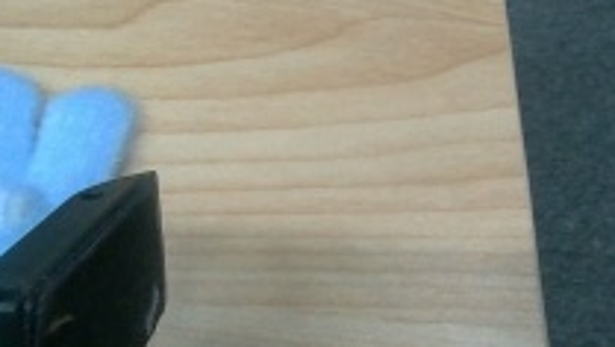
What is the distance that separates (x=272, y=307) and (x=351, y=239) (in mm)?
21

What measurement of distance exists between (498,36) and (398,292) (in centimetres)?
8.0

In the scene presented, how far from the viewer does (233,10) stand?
0.168m

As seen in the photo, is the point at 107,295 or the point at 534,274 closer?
the point at 107,295

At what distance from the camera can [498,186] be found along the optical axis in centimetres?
13.5

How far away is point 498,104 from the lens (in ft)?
0.490

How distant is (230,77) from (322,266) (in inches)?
2.15

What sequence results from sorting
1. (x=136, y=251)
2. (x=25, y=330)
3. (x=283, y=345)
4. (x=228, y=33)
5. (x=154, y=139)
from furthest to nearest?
(x=228, y=33), (x=154, y=139), (x=283, y=345), (x=136, y=251), (x=25, y=330)

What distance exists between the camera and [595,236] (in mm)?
819

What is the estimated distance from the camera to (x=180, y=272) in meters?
0.122

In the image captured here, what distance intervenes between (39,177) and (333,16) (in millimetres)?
83

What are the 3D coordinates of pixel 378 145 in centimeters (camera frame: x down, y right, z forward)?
(-0.6, 1.6, 14.1)

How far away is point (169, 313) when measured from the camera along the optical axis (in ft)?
0.384

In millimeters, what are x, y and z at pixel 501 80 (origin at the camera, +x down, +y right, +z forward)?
(-23, 48, 154)

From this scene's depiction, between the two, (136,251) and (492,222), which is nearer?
(136,251)

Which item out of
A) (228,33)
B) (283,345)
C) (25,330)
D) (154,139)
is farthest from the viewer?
(228,33)

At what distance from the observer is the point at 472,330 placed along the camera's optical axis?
11.5 centimetres

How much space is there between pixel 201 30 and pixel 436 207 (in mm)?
75

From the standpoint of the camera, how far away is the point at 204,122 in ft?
0.472

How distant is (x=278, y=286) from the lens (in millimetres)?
120

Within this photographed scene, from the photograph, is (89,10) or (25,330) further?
(89,10)

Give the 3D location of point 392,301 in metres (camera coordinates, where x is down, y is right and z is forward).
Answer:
(0.024, 0.016, 0.118)
